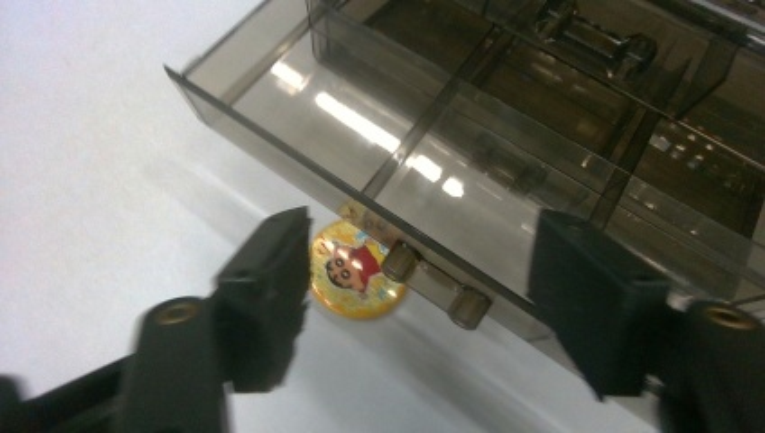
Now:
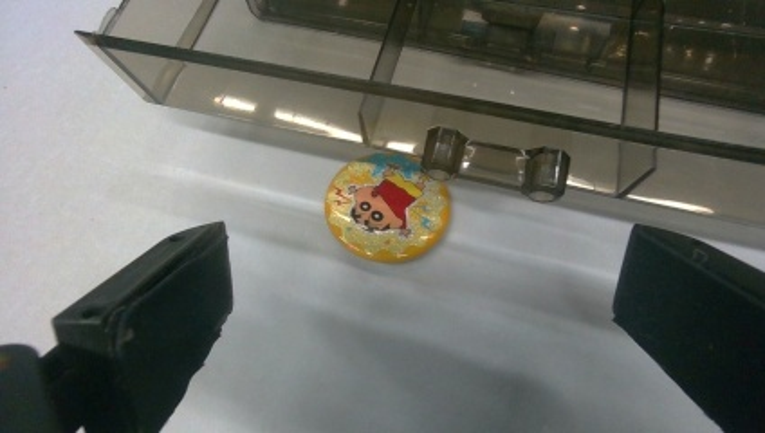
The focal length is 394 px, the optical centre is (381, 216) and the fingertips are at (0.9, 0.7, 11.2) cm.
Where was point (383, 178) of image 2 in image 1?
[362, 244]
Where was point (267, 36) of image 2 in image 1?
[319, 80]
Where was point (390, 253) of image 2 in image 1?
[345, 308]
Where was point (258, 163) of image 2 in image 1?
[270, 190]
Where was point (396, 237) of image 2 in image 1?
[354, 297]
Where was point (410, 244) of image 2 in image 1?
[363, 307]
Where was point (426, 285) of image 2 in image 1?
[365, 344]
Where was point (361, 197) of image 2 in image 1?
[339, 254]
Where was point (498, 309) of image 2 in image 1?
[412, 384]
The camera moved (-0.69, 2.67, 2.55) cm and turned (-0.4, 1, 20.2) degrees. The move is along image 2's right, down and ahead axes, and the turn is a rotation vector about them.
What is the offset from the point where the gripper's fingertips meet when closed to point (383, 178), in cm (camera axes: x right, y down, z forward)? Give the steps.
In image 1: (362, 244)
Lens distortion: small
Corrected for the turn = (362, 244) rotated by (0.4, -1, -20.2) degrees = (366, 247)
Parallax in y = 247 − 178 = 69 px
Pixels from centre = 247 − 216 = 31 px
Depth = (focal length × move down − pixels from centre × move ahead) / parallax = (394 × 2.67 − 31 × 2.55) / 69 = (1051.98 − 79.05) / 69 = 972.93 / 69 = 14.1 cm
Right of the camera = (x − centre x) × depth / focal length = (383 − 381) × 14.1 / 394 = 0.1 cm
Down from the camera = (y − centre y) × depth / focal length = (178 − 216) × 14.1 / 394 = -1.4 cm
From the fingertips = (right, down, depth) − fingertips = (0.1, -1.4, 14.1) − (0.9, 0.7, 11.2) = (-0.8, -2.1, 2.9) cm
Between the fingers? no
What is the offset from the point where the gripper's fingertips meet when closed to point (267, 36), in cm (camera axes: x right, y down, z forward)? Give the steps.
In image 1: (319, 80)
Lens distortion: small
Corrected for the turn = (319, 80) rotated by (0.4, -1, -20.2) degrees = (268, 108)
Parallax in y = 108 − 36 = 72 px
Pixels from centre = 108 − 216 = -108 px
Depth = (focal length × move down − pixels from centre × move ahead) / parallax = (394 × 2.67 − (-108) × 2.55) / 72 = (1051.98 − (-275.4)) / 72 = 1327.38 / 72 = 18.4 cm
Right of the camera = (x − centre x) × depth / focal length = (267 − 381) × 18.4 / 394 = -5.3 cm
Down from the camera = (y − centre y) × depth / focal length = (36 − 216) × 18.4 / 394 = -8.4 cm
From the fingertips = (right, down, depth) − fingertips = (-5.3, -8.4, 18.4) − (0.9, 0.7, 11.2) = (-6.2, -9.1, 7.2) cm
Between the fingers? no
